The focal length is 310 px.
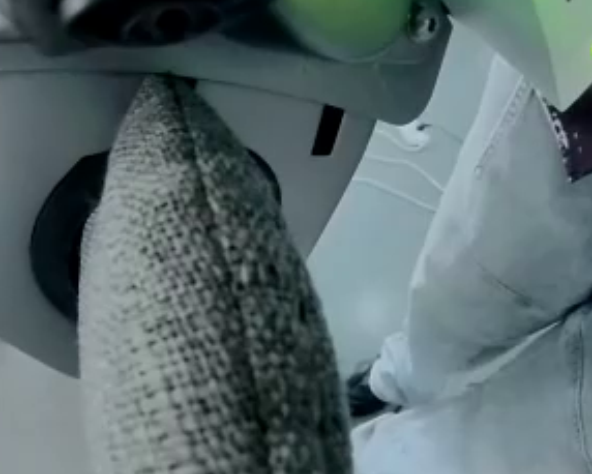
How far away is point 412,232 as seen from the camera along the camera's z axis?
1.193m

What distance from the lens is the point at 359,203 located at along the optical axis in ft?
4.092

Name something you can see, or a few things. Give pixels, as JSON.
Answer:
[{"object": "grey woven backrest fabric", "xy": [216, 301]}]

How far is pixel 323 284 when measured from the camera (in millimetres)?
1084

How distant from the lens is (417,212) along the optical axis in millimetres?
1237

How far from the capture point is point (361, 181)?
130.2 centimetres

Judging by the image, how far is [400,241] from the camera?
1.176 m

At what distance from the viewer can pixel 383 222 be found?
1.212 metres

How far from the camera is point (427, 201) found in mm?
1261
